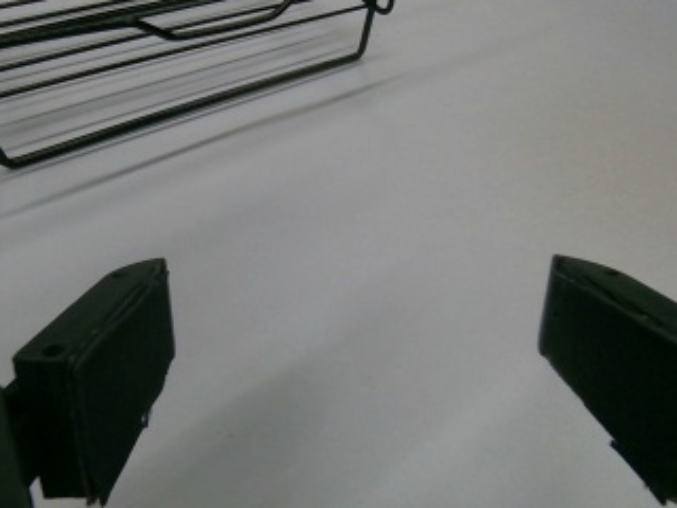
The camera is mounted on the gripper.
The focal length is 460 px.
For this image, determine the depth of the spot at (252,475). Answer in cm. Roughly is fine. 13 cm
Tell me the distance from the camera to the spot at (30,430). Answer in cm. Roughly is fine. 6 cm
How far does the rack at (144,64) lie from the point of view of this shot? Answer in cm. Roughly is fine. 25 cm
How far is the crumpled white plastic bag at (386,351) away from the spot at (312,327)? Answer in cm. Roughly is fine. Not in view
